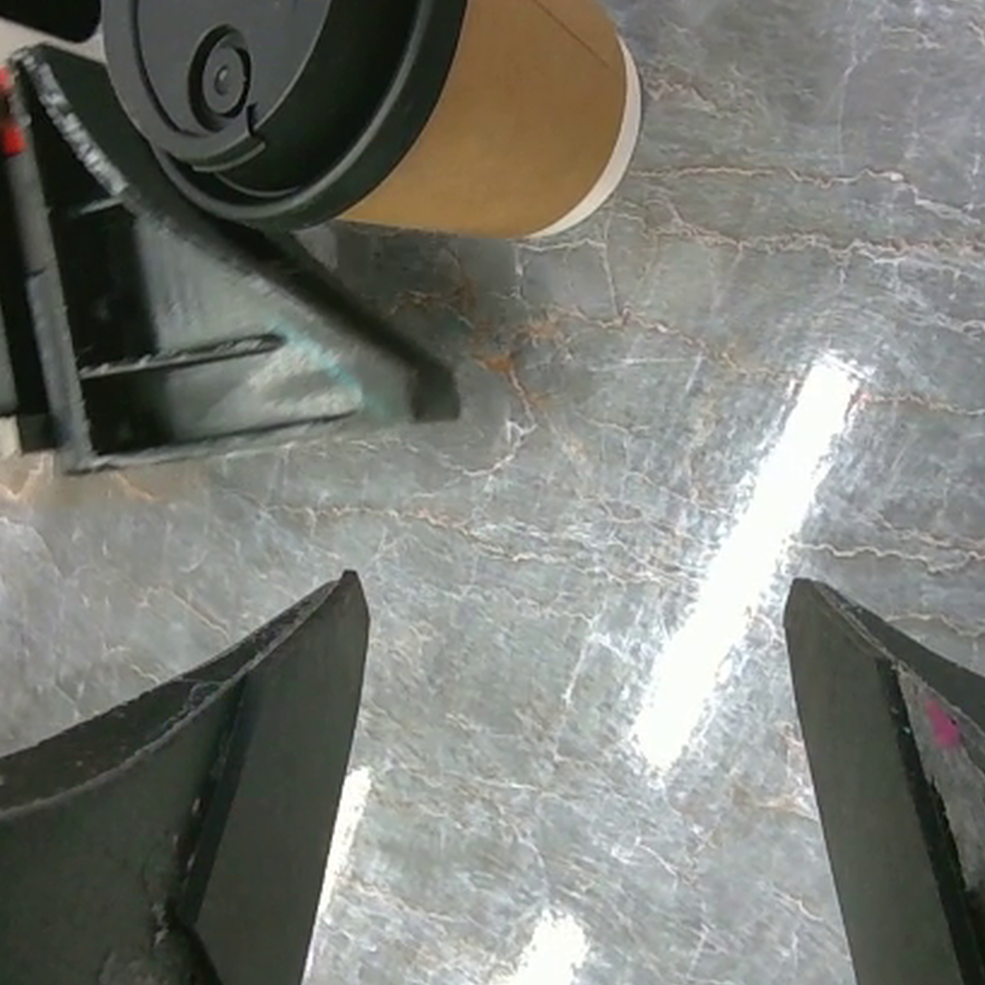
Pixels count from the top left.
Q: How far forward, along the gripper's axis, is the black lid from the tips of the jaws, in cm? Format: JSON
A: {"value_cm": 7.9}
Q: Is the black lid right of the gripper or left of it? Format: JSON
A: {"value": "left"}
